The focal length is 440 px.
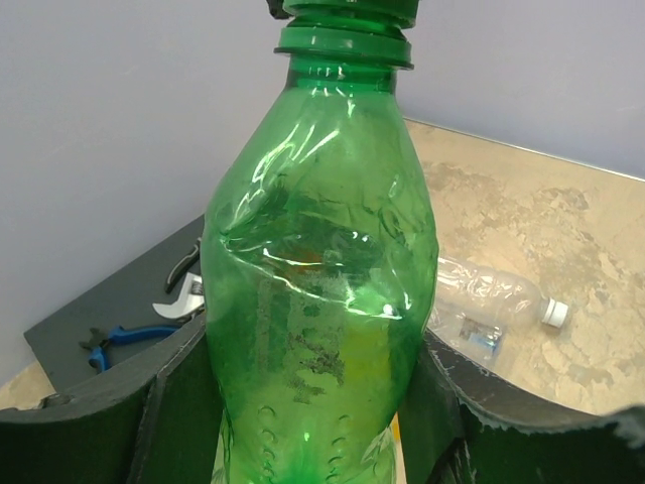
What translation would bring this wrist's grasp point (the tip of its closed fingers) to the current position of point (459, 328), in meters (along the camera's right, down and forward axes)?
(0.172, 0.081, 0.382)

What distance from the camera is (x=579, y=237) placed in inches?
25.22

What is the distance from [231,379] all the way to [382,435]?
4.2cm

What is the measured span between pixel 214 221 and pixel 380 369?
0.167ft

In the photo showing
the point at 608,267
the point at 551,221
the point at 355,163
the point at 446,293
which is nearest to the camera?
the point at 355,163

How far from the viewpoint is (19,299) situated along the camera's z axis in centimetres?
59.1

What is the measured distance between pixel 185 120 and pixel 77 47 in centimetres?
17.8

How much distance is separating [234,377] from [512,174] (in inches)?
30.15

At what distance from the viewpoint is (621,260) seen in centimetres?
60.0

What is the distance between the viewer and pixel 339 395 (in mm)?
100

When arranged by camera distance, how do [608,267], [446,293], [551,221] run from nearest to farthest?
1. [446,293]
2. [608,267]
3. [551,221]

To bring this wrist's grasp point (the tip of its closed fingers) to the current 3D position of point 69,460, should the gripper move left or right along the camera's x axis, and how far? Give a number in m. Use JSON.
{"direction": "left", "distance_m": 0.027}

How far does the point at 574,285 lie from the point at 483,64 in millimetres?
465

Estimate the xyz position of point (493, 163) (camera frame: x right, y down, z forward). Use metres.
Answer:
(0.316, -0.144, 0.793)

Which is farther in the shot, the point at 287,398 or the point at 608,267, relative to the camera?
the point at 608,267

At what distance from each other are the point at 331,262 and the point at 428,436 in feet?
0.131

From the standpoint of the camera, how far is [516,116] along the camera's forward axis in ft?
2.742

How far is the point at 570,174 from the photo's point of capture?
2.432 feet

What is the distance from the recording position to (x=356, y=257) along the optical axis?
0.305 ft

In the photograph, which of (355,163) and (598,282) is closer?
(355,163)

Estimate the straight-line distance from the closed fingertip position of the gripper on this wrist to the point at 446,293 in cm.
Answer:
44.2

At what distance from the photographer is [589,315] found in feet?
1.794

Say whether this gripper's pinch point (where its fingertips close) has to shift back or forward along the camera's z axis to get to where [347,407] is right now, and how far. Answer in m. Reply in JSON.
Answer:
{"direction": "back", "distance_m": 0.047}

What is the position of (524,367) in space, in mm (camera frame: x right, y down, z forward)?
(243, 151, 513)

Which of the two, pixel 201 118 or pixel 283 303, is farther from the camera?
pixel 201 118

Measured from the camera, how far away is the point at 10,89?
50.4 cm

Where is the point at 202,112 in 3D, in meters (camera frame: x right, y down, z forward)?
(-0.193, -0.208, 0.705)
